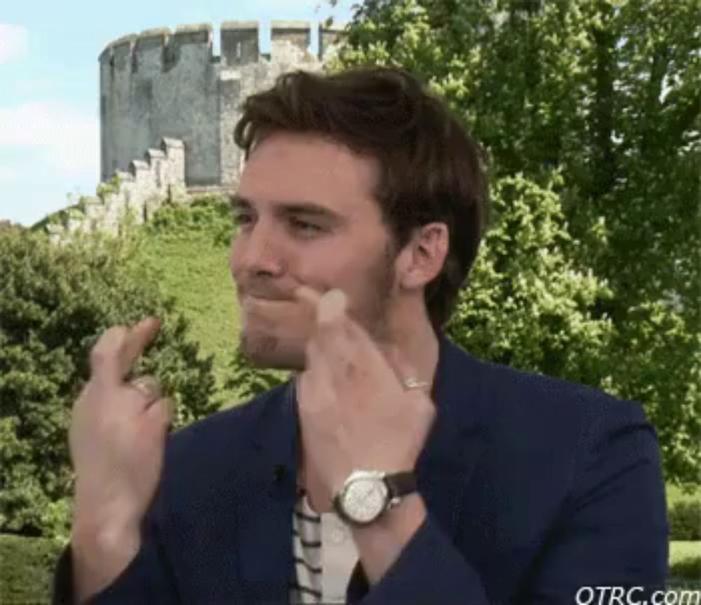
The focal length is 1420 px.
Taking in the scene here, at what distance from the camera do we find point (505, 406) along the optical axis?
2.78 meters

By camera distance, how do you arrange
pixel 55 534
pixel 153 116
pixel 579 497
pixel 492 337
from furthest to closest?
1. pixel 153 116
2. pixel 55 534
3. pixel 492 337
4. pixel 579 497

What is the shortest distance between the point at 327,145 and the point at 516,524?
0.80 m

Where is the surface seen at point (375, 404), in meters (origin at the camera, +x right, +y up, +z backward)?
(0.04, -0.15, -2.03)

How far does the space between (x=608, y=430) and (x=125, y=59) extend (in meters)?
63.9

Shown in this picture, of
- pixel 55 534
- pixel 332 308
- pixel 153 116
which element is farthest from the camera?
pixel 153 116

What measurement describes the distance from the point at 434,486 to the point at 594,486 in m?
0.33

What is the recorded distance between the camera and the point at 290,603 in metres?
2.58

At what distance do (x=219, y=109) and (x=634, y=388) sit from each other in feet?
140

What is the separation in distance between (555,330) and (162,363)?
28.2 ft

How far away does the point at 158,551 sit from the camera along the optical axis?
9.27 ft

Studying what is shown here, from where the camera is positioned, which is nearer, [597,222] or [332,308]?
[332,308]

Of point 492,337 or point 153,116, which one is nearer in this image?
point 492,337

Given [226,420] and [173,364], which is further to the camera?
[173,364]

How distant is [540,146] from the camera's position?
20.2m

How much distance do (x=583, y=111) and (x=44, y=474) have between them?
11018 mm

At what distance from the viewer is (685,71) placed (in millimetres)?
19844

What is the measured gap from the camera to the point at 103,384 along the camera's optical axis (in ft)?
7.50

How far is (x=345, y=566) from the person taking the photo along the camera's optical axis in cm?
249

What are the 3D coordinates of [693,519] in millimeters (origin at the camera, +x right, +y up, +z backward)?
(7155, -4516, -29703)

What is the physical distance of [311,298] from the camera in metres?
2.29

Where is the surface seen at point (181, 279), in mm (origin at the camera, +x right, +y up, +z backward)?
(-5452, 745, -45875)

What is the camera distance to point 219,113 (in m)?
59.3
